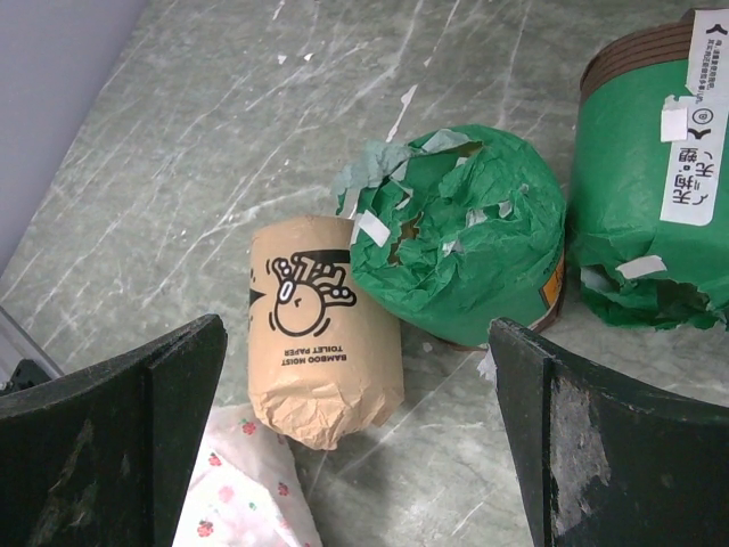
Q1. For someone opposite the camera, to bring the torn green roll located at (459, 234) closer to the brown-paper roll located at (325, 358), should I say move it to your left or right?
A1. Right.

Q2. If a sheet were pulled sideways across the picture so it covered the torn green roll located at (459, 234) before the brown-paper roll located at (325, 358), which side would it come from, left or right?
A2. Right.

